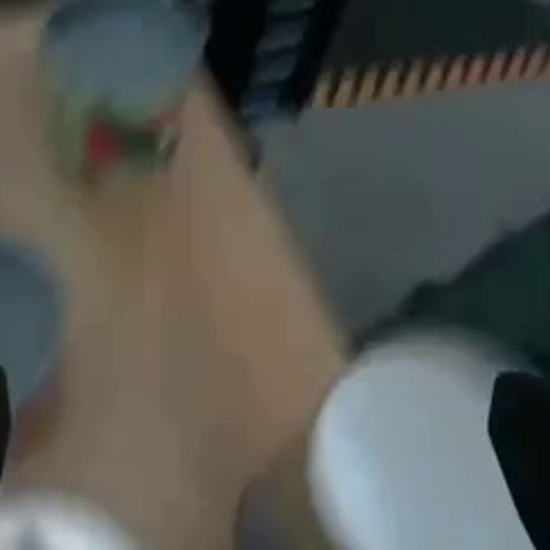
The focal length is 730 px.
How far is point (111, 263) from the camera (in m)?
0.29
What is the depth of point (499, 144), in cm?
152.3
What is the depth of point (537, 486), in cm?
9.6
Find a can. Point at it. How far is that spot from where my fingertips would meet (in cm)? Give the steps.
Where the fingertips would meet: at (267, 411), depth: about 11.0 cm
Can: at (122, 41), depth: about 28.4 cm
Forward = object depth - fingertip depth = 28.4 - 11.0 = 17.4 cm
Right of the fingertips: about -4.1 cm
Down from the fingertips: about -11.4 cm
Distance = sqrt(forward^2 + right^2 + down^2) = sqrt(17.4^2 + (-4.1)^2 + (-11.4)^2) = 21.2 cm
